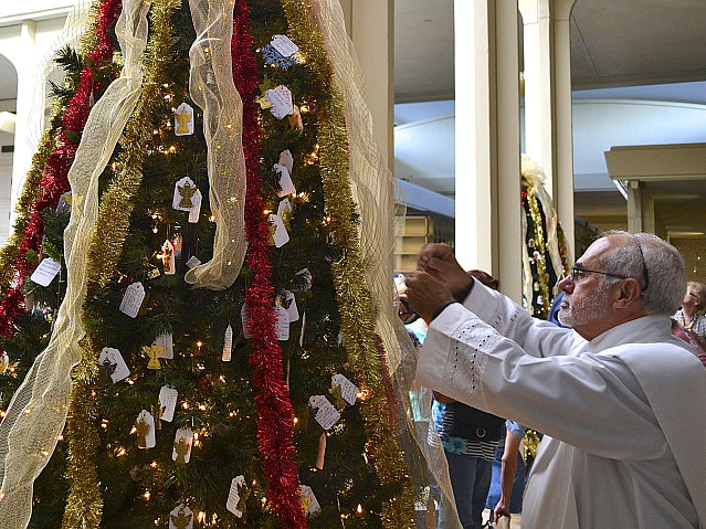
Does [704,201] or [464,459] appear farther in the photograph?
[704,201]

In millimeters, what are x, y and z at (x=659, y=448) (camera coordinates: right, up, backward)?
(633, -382, -1557)

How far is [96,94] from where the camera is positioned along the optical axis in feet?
4.64

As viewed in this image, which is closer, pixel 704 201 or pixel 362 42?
pixel 362 42

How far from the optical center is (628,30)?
767 centimetres

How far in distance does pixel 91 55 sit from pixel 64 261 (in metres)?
0.40

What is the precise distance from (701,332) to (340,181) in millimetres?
5986

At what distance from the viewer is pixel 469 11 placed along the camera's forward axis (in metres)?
4.22

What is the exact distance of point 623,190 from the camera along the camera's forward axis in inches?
488

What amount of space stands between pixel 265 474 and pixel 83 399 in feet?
1.09

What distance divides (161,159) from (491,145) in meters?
3.19

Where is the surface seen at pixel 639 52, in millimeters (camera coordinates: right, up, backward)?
(3172, 2354, -8343)

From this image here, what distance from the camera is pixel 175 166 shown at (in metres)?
1.35

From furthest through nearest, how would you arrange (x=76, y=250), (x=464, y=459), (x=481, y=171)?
(x=481, y=171) > (x=464, y=459) > (x=76, y=250)

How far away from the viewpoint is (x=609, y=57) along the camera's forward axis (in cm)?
862

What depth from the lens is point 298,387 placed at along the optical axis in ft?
4.63

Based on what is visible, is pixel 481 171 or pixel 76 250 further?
pixel 481 171

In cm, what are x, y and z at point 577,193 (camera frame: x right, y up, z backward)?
(399, 126, -1334)

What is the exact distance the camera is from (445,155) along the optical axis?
12.3 meters

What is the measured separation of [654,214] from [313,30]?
44.4ft

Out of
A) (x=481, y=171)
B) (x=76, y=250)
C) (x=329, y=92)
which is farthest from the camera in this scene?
(x=481, y=171)

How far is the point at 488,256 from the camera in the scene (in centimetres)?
424

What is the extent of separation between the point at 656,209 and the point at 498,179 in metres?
10.8
